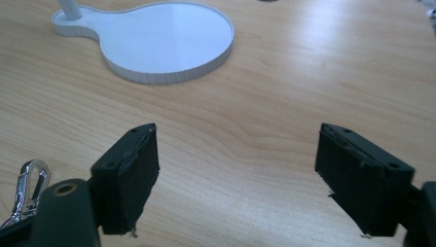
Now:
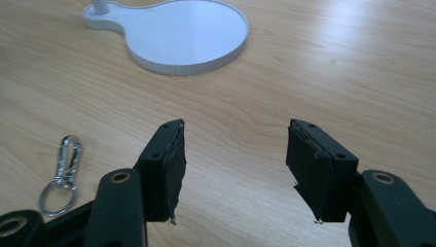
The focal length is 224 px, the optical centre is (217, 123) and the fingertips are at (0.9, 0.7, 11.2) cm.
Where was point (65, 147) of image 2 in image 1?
[26, 175]
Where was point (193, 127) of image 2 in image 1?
[179, 141]
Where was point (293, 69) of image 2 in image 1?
[283, 74]
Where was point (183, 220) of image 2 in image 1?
out of view
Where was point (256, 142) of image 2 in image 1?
[250, 156]
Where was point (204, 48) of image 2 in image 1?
[187, 54]
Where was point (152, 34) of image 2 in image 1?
[130, 40]
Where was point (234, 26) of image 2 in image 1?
[219, 30]
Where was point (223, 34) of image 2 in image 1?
[208, 38]
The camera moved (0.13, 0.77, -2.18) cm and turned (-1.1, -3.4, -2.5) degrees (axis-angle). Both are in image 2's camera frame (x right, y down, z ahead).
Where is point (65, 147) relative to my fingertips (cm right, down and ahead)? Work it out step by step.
In image 1: (26, 175)
Lens distortion: small
Without the rotation = (26, 175) rotated by (1.1, 3.4, 2.5) degrees = (47, 161)
Disparity in x = 47 - 65 = -18 px
Pixels from centre = 47 - 217 = -170 px
Depth = (focal length * move right - pixels from centre * move ahead) / disparity = (224 * 0.13 - (-170) * (-2.18)) / (-18) = (29.12 - 370.6) / (-18) = -341.48 / (-18) = 19.0 cm
Right of the camera = (x - centre x) * depth / focal length = (65 - 217) * 19.0 / 224 = -12.9 cm
Down from the camera = (y - centre y) * depth / focal length = (147 - 123) * 19.0 / 224 = 2.0 cm
Offset = (right, down, depth) - fingertips = (-12.9, 2.0, 19.0) - (0.9, 0.7, 11.2) = (-13.8, 1.3, 7.8) cm
Would closing now pinch that exact spot? no
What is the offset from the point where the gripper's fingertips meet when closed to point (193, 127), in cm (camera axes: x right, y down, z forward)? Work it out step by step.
In image 1: (179, 141)
Lens distortion: small
Without the rotation = (179, 141) rotated by (1.1, 3.4, 2.5) degrees = (192, 135)
Disparity in y = 135 - 127 = 8 px, too small to triangulate
Depth by eye ≈ 22.5 cm
Right of the camera = (x - centre x) * depth / focal length = (193 - 217) * 22.5 / 224 = -2.4 cm
Down from the camera = (y - centre y) * depth / focal length = (127 - 123) * 22.5 / 224 = 0.4 cm
Offset = (right, down, depth) - fingertips = (-2.4, 0.4, 22.5) - (0.9, 0.7, 11.2) = (-3.3, -0.3, 11.3) cm
Would closing now pinch that exact spot? no
